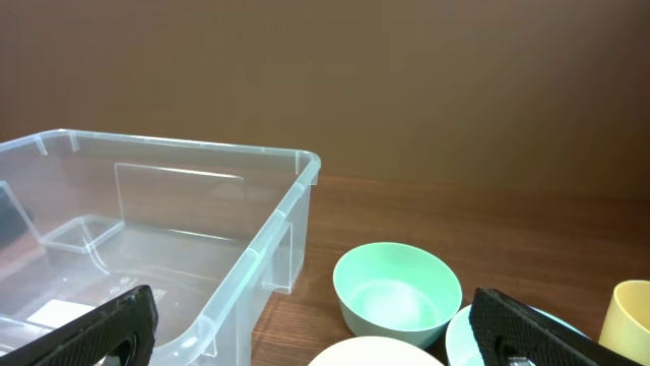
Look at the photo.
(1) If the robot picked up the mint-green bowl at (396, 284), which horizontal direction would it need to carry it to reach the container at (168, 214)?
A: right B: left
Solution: B
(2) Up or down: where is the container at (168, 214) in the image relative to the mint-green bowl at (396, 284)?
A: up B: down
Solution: A
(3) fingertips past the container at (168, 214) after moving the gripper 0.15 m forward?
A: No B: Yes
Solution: A
